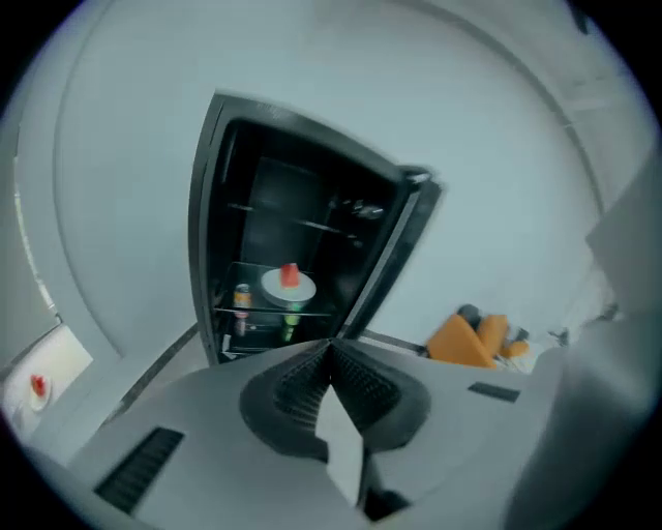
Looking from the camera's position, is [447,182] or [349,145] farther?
[447,182]

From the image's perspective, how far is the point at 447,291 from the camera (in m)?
1.030

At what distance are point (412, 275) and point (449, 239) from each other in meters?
0.345

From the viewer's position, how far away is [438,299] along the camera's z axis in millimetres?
1075

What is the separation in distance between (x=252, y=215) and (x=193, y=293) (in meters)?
0.320

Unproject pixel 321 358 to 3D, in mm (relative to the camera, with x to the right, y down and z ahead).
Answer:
(-7, 61, 93)

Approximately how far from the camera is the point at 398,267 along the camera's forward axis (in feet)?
1.016

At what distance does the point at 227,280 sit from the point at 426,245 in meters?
1.049

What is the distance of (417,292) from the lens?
1.062 meters

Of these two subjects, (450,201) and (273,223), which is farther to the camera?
(450,201)

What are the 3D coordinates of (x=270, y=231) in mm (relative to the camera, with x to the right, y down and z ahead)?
(-215, -117, 522)

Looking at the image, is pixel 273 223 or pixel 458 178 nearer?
pixel 273 223

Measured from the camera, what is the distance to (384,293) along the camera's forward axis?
33.7 centimetres

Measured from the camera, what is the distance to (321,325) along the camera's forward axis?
494 mm

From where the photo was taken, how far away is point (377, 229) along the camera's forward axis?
12.60 inches

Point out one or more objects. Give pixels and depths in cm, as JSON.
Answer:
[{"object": "plate", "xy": [289, 293], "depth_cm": 42.9}]

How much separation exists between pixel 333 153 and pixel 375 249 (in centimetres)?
20.3

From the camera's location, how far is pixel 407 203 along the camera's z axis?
26.8 centimetres
